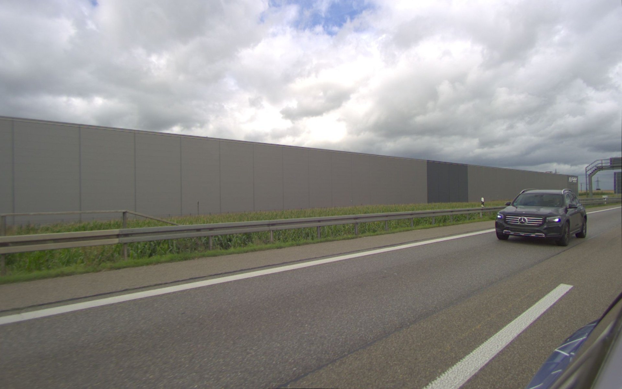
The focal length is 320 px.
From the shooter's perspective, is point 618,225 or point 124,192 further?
point 124,192

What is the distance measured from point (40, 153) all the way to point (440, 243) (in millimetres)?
55307

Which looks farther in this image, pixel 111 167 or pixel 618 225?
pixel 111 167

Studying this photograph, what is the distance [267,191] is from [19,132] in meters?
40.4

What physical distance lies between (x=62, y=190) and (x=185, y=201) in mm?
17785

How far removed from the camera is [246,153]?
2581 inches

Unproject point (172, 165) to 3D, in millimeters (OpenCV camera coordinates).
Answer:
(-23596, -4340, 56519)

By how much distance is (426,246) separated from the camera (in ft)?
29.6

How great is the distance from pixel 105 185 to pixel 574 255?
57.0m

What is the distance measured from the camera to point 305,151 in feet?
247

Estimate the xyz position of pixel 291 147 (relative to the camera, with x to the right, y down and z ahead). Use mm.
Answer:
(-3491, -9391, 72809)

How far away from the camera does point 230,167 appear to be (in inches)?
2497

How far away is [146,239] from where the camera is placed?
7436 millimetres

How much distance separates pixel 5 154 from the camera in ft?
141

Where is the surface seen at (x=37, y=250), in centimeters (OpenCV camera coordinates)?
(-520, 110, 621)

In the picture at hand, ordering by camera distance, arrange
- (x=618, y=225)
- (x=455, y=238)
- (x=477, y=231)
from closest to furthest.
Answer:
1. (x=455, y=238)
2. (x=477, y=231)
3. (x=618, y=225)

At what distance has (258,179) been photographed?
67331 millimetres

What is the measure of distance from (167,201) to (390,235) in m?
52.1

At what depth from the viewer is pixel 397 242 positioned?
32.1 ft

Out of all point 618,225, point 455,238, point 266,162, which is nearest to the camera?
point 455,238

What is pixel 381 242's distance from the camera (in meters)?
9.54

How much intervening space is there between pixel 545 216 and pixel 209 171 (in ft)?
188

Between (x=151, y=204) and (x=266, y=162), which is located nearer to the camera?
(x=151, y=204)
